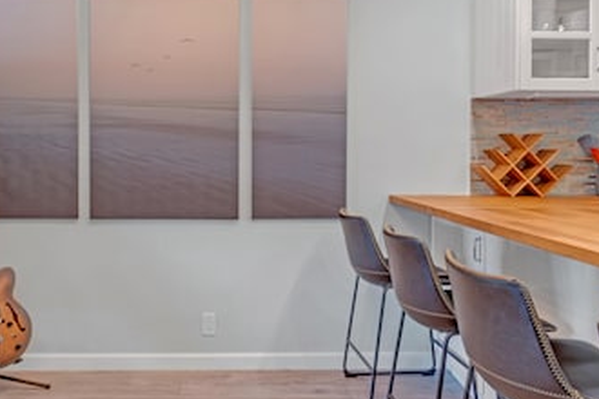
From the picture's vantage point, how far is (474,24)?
3.49 m

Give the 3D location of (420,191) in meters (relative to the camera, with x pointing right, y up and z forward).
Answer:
(0.62, 0.05, 3.56)

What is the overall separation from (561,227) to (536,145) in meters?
1.51

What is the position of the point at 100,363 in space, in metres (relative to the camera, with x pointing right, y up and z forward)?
(-1.03, -0.84, 3.33)

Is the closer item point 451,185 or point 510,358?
point 510,358

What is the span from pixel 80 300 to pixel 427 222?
6.03ft

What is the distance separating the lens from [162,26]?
326 centimetres

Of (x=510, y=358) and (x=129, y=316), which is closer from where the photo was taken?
(x=510, y=358)

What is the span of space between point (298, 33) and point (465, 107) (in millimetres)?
958

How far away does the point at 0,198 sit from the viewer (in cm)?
320

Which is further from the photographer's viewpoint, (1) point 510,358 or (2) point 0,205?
(2) point 0,205

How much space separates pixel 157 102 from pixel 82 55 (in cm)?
45

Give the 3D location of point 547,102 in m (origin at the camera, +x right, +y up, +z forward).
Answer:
(1.26, 0.51, 3.56)

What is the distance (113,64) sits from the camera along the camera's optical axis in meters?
3.23

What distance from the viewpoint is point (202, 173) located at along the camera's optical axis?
3.34m

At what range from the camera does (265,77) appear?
3.34 metres

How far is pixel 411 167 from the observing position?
11.6 feet

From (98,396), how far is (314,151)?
1.59 meters

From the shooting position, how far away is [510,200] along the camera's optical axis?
3.30m

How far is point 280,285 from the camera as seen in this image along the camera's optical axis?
11.4ft

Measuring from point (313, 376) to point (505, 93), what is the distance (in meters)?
1.67
